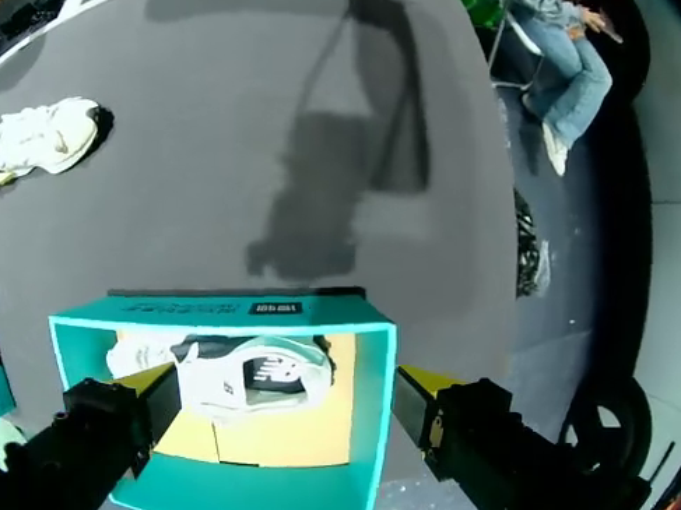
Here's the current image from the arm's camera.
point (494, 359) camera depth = 442 mm
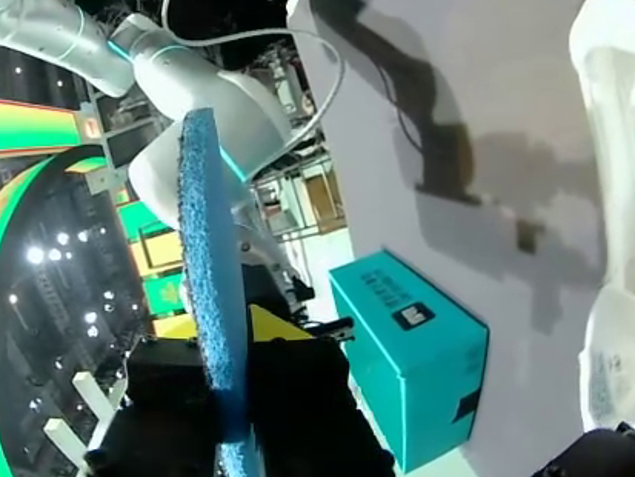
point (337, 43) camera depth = 558 mm
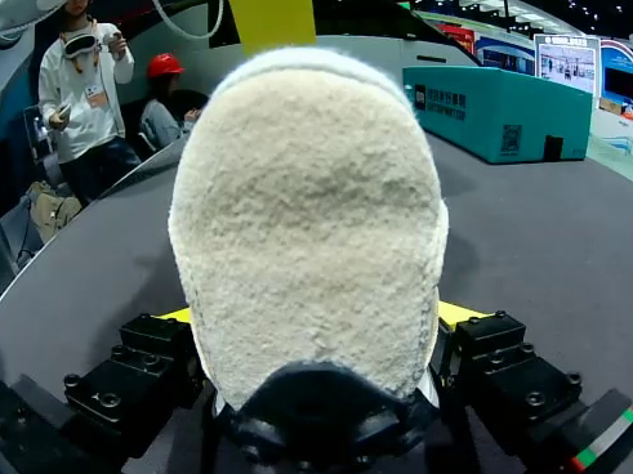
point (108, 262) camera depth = 200 mm
